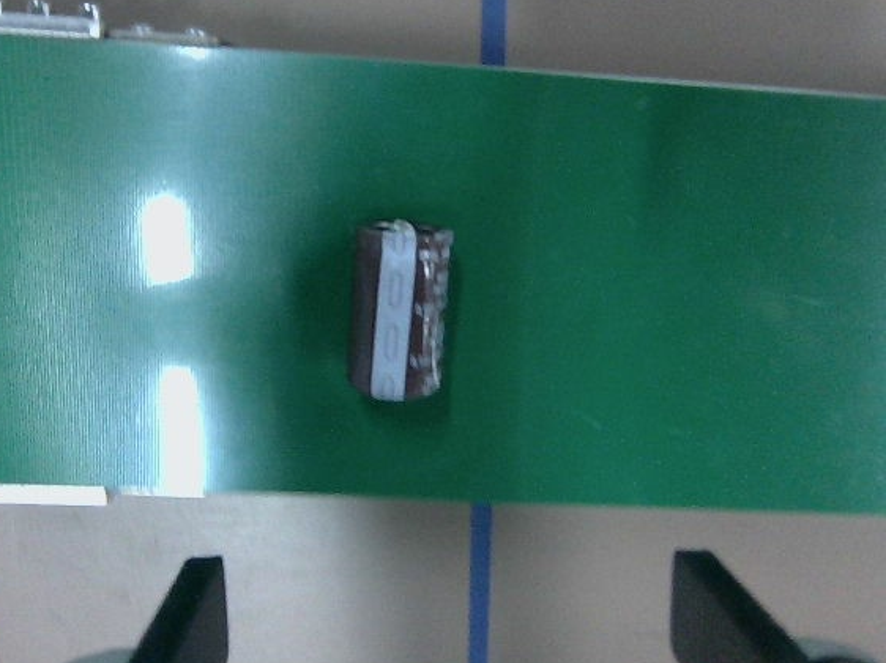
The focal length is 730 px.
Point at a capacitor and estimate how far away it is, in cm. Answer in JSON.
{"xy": [401, 270], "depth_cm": 22.8}
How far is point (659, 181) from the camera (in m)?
0.24
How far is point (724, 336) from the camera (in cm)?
25.1
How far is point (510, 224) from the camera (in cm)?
23.4
